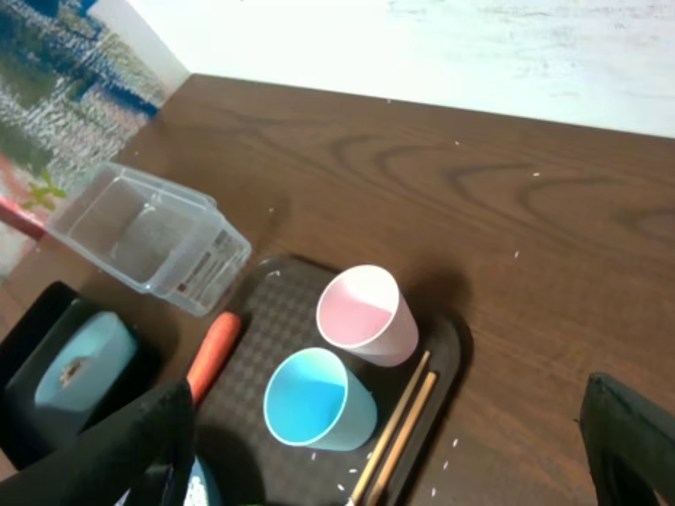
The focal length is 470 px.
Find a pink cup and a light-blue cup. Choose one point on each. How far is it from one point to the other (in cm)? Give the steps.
Pink cup: at (370, 303), depth: about 43.4 cm
Light-blue cup: at (320, 410), depth: about 42.1 cm
Difference in the image plane: about 10.4 cm
Depth difference = 43.4 - 42.1 = 1.3 cm
Total distance = sqrt(difference in the image plane^2 + depth difference^2) = sqrt(10.4^2 + 1.3^2) = 10.5 cm
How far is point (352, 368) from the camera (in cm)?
46.7
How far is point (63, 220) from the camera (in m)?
0.733
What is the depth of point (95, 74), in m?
0.891
